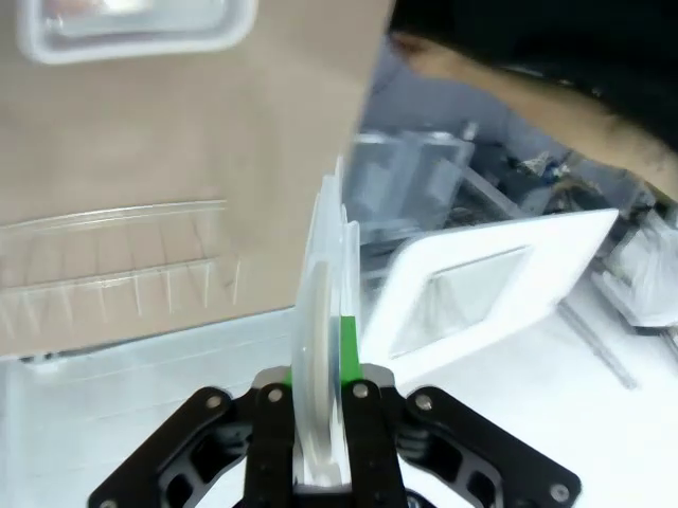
(1) Could you estimate how far point (183, 427) is from the camera (cm)? A rough figure will do. Format: JSON
Solution: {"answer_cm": 9}
(2) Estimate the distance from the camera to point (149, 84). (Unit: cm) A rough figure will do. Format: JSON
Solution: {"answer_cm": 30}
(3) Looking at this photo, what's the depth of point (522, 359) (cm)? A rough figure will do. Format: JSON
Solution: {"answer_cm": 156}
